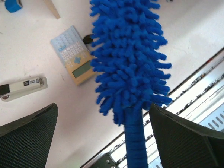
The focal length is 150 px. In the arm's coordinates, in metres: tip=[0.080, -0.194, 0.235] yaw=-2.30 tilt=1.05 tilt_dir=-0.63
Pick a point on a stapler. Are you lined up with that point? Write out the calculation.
Stapler: at (17, 89)
Where the gripper would land if it went straight down: (106, 107)
Offset right in the picture: about -0.265 m
Offset up in the picture: about 0.057 m
Picture right, in the arm's axes = (cos(yaw), sin(yaw)) = (cos(-2.30), sin(-2.30)) = (-0.666, -0.746)
Picture up, in the arm's axes = (-sin(yaw), cos(yaw)) = (0.746, -0.666)
Move = offset right * picture right + offset up * picture up = -0.265 * (-0.666, -0.746) + 0.057 * (0.746, -0.666) = (0.219, 0.160) m
Goal = tip + move = (0.080, -0.194) + (0.219, 0.160) = (0.299, -0.034) m
Distance to move = sqrt(0.219^2 + 0.160^2) = 0.271 m
Lined up (within 0.02 m)? 0.271 >= 0.02, so no
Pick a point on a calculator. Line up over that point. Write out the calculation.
Calculator: at (73, 55)
Where the gripper would land if it went straight down: (106, 107)
Offset right in the picture: about -0.123 m
Offset up in the picture: about 0.151 m
Picture right, in the arm's axes = (cos(yaw), sin(yaw)) = (cos(-2.30), sin(-2.30)) = (-0.666, -0.746)
Picture up, in the arm's axes = (-sin(yaw), cos(yaw)) = (0.746, -0.666)
Move = offset right * picture right + offset up * picture up = -0.123 * (-0.666, -0.746) + 0.151 * (0.746, -0.666) = (0.195, -0.009) m
Goal = tip + move = (0.080, -0.194) + (0.195, -0.009) = (0.275, -0.203) m
Distance to move = sqrt(0.195^2 + (-0.009)^2) = 0.195 m
Already lined up (within 0.02 m)? 0.195 >= 0.02, so no
